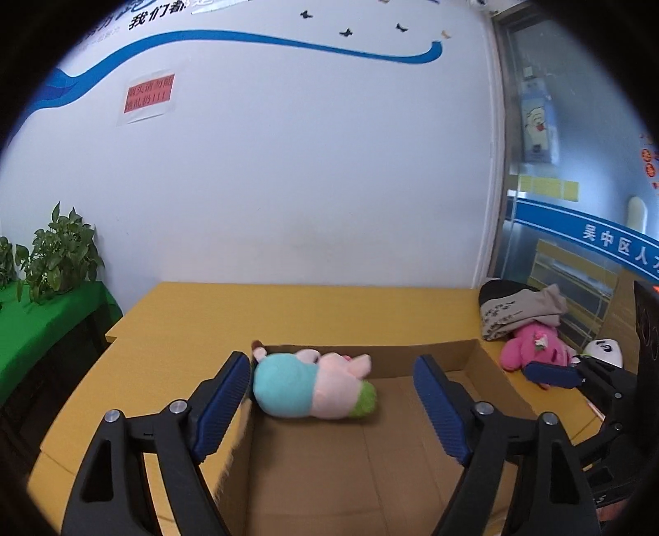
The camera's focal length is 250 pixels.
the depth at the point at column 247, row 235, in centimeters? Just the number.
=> 81.4
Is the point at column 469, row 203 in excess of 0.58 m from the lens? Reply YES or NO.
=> YES.
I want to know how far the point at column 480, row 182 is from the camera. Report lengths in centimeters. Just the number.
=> 82.6
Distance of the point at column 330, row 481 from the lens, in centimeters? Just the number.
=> 26.0
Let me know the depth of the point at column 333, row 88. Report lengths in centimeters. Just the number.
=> 65.0
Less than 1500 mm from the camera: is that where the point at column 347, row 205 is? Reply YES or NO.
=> YES.
